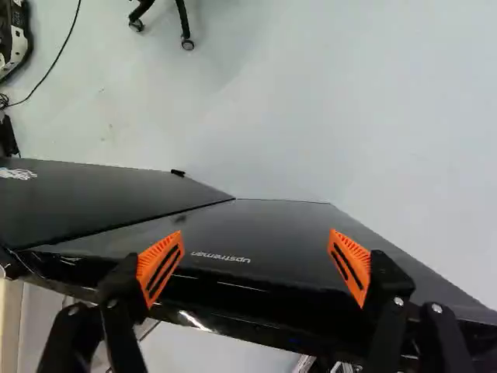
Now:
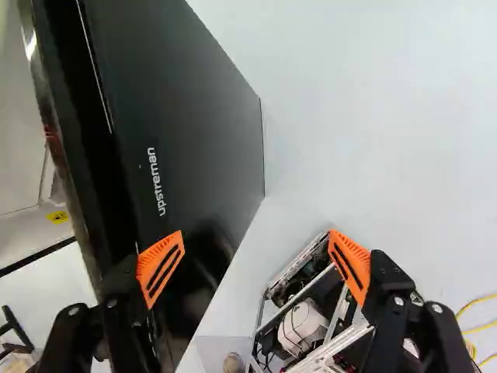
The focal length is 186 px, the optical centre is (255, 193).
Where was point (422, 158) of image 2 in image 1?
[401, 230]
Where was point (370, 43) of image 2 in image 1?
[321, 145]
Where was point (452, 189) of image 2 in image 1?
[442, 254]
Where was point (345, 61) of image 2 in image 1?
[304, 161]
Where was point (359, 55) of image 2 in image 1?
[315, 155]
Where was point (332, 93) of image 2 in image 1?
[301, 187]
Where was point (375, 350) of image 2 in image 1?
on the gripper
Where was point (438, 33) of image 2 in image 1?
[377, 126]
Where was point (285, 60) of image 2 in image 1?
[256, 168]
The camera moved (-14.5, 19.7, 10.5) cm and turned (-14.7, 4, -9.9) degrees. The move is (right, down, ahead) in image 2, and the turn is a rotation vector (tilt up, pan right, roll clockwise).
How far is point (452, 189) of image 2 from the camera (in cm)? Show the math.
Match in image 1: (442, 254)
Lens distortion: too large to triangulate
Estimated depth ≈ 78.2 cm
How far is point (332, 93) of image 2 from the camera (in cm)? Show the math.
Match in image 1: (301, 187)
Lens distortion: small
With the camera's turn undone = (301, 187) rotated by (14.7, -4, 9.9) degrees = (293, 146)
Parallax in y = 146 - 93 = 53 px
Pixels from centre = 146 - 193 = -47 px
Depth = (focal length × move down - pixels from centre × move ahead) / parallax = (186 × 19.7 - (-47) × 10.5) / 53 = (3664.2 - (-493.5)) / 53 = 4157.7 / 53 = 78.4 cm
